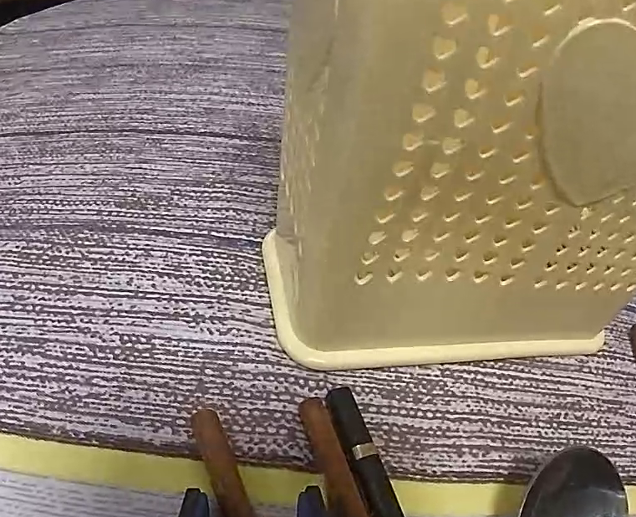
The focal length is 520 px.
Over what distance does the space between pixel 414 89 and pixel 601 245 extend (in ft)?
0.272

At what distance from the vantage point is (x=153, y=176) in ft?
0.684

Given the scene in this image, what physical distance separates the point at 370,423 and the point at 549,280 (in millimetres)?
69

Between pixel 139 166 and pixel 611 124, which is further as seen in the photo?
pixel 139 166

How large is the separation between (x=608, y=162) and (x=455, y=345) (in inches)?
3.14

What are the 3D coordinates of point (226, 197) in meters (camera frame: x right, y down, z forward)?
(-0.036, -0.025, 0.205)

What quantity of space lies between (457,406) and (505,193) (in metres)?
0.071

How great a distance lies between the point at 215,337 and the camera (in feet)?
0.505

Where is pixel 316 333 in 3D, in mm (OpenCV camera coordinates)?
(0, 22, 147)

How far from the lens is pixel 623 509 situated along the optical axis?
11.2cm

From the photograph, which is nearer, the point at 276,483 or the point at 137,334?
the point at 276,483

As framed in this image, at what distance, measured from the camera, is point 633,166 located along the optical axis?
4.37 inches

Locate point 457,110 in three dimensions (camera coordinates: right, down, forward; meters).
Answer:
(0.028, -0.030, 0.096)

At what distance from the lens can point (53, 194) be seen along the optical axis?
0.193 metres

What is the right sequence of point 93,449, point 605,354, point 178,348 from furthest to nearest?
point 605,354
point 178,348
point 93,449

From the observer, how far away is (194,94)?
0.882 ft

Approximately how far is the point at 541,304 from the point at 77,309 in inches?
5.91

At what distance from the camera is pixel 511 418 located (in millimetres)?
153

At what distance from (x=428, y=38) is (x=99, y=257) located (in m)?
0.136

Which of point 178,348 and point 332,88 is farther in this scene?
point 178,348

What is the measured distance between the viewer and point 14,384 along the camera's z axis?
0.427ft

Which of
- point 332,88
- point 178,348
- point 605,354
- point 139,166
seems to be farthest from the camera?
point 139,166

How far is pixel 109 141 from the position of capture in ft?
0.740
